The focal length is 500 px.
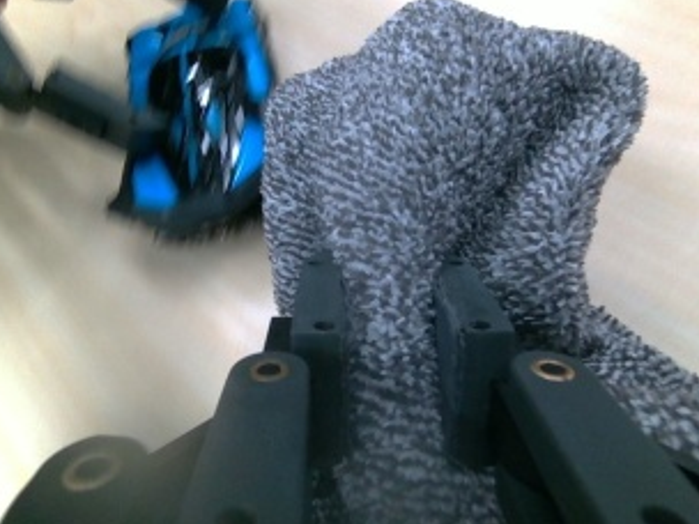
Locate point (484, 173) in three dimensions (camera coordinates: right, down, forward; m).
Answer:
(0.023, -0.015, 0.087)

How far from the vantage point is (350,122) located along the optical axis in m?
0.092

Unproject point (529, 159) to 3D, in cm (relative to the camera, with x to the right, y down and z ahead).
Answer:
(3.2, -1.8, 9.0)

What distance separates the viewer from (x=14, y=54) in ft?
0.522

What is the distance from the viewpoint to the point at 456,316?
72 mm

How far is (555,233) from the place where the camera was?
8.5cm

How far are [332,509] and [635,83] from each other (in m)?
0.090

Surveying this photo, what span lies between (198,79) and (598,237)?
162mm

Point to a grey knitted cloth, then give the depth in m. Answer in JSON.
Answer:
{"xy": [449, 194], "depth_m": 0.086}

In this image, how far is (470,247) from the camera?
0.089 metres

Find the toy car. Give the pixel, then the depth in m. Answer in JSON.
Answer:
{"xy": [198, 113], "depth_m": 0.192}

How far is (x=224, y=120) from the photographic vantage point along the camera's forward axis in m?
0.191

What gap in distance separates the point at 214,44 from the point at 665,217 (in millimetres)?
192

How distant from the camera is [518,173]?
90 millimetres

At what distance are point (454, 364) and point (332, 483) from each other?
0.027m

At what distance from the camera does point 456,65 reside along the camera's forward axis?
0.089 m

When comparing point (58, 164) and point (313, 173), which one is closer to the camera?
point (313, 173)

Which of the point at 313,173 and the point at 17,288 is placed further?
the point at 17,288

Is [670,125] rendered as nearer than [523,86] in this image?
No
